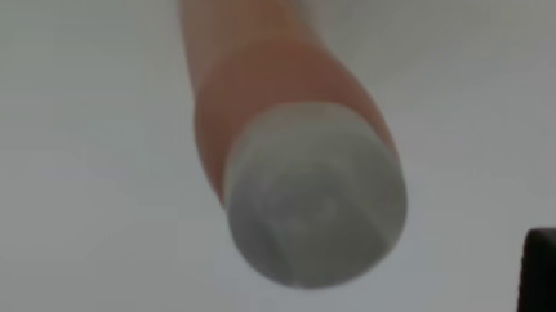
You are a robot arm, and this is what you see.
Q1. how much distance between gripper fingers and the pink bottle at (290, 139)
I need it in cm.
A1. 2.8 centimetres away.

